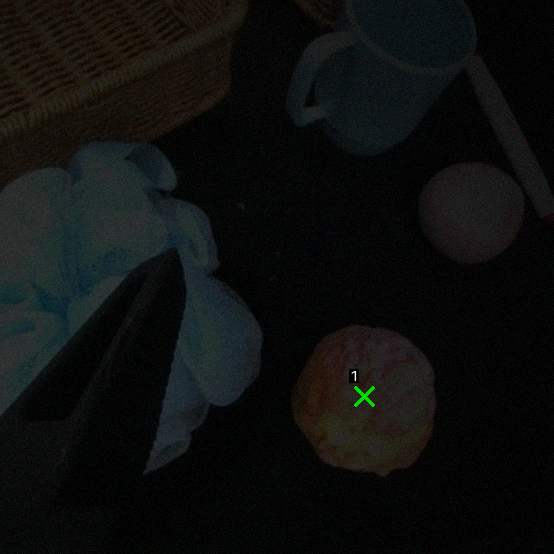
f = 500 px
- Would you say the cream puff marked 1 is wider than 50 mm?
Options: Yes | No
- Yes
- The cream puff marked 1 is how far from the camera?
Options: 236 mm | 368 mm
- 236 mm
